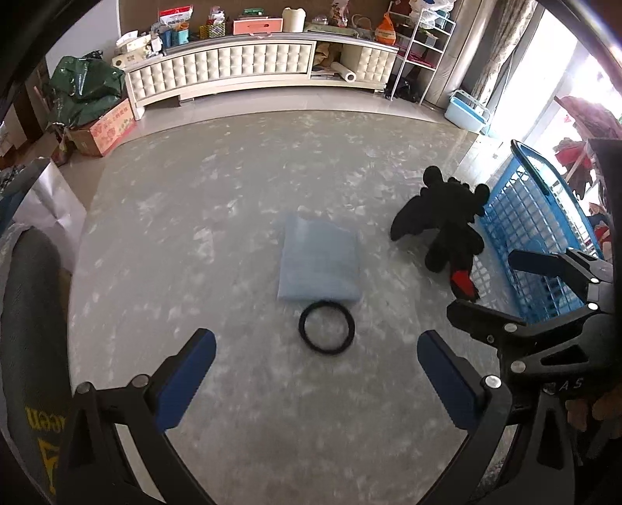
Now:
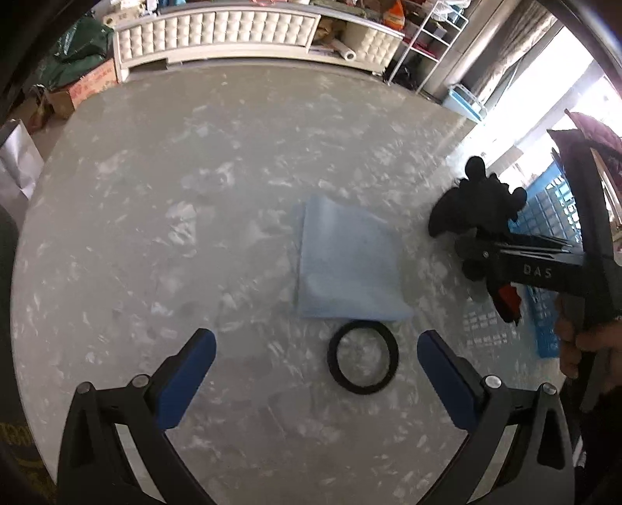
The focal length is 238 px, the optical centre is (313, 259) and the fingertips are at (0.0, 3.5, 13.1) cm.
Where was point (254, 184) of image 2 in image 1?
[252, 213]
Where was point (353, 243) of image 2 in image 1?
[320, 248]
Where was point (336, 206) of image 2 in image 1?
[308, 223]
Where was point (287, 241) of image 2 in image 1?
[275, 249]
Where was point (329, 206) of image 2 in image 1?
[302, 224]
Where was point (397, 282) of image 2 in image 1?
[354, 273]
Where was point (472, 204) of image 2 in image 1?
[432, 208]
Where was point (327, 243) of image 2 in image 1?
[300, 249]
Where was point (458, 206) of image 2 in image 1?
[418, 211]
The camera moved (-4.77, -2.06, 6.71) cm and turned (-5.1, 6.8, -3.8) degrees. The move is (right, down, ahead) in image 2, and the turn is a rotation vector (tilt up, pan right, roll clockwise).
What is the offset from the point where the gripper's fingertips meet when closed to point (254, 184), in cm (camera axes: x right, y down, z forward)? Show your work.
Same point in image 1: (252, 213)
Lens distortion: small
Without the rotation = (252, 213) rotated by (5.1, -6.8, 3.8) degrees = (223, 183)
Parallax in x = 223 − 254 = -31 px
Pixels from centre = 223 − 313 = -90 px
Depth = (focal length × move right − pixels from centre × move ahead) / parallax = (238 × (-4.77) − (-90) × 6.71) / (-31) = (-1135.26 − (-603.9)) / (-31) = -531.36 / (-31) = 17.1 cm
Right of the camera ≈ -4.4 cm
Down from the camera ≈ -5.7 cm
Offset = (right, down, depth) − fingertips = (-4.4, -5.7, 17.1) − (0.0, 3.5, 13.1) = (-4.4, -9.2, 4.0) cm
Between the fingers? no
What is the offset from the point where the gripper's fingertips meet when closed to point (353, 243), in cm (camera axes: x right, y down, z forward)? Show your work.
Same point in image 1: (320, 248)
Lens distortion: small
Without the rotation = (320, 248) rotated by (5.1, -6.8, 3.8) degrees = (293, 226)
Parallax in x = 293 − 353 = -60 px
Pixels from centre = 293 − 313 = -20 px
Depth = (focal length × move right − pixels from centre × move ahead) / parallax = (238 × (-4.77) − (-20) × 6.71) / (-60) = (-1135.26 − (-134.2)) / (-60) = -1001.06 / (-60) = 16.7 cm
Right of the camera = (x − centre x) × depth / focal length = (353 − 313) × 16.7 / 238 = 2.8 cm
Down from the camera = (y − centre y) × depth / focal length = (243 − 259) × 16.7 / 238 = -1.1 cm
Offset = (right, down, depth) − fingertips = (2.8, -1.1, 16.7) − (0.0, 3.5, 13.1) = (2.8, -4.6, 3.6) cm
Between the fingers? no
